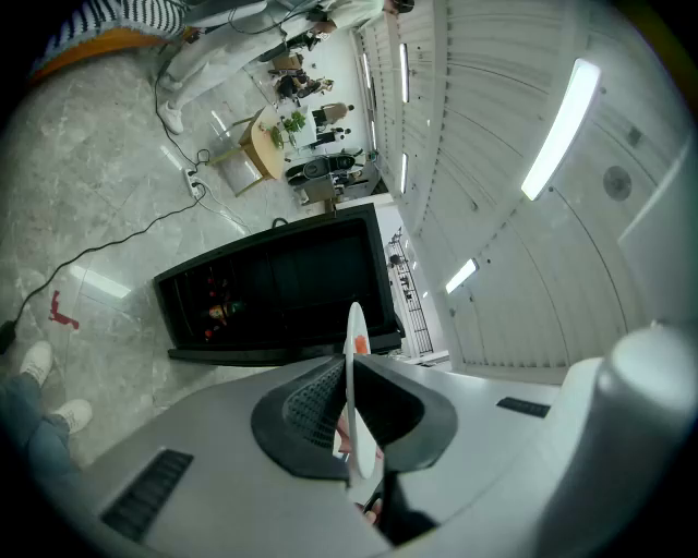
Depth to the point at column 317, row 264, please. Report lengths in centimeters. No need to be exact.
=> 73 centimeters from the camera.
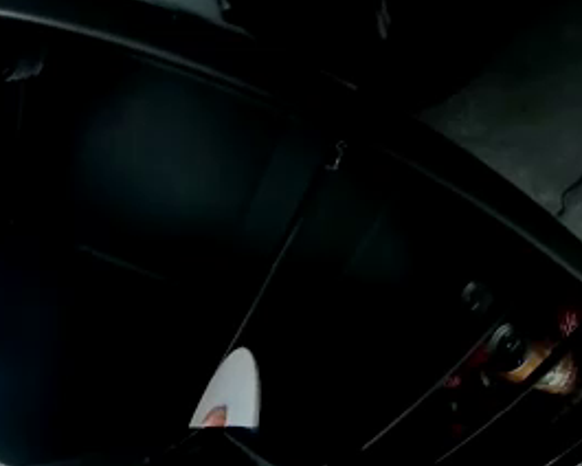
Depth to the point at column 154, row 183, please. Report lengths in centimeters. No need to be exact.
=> 38 centimeters from the camera.
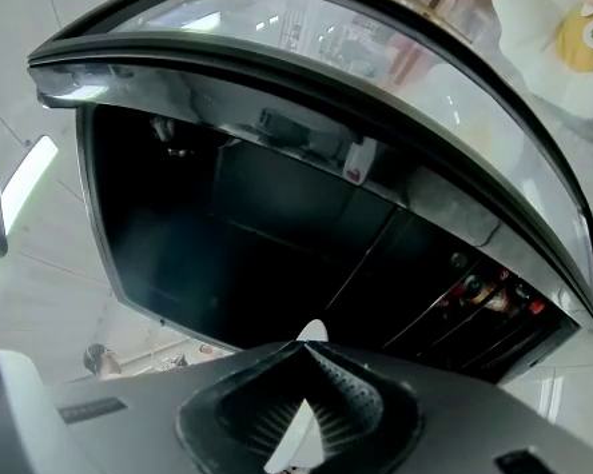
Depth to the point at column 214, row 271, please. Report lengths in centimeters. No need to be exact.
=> 40 centimeters from the camera.
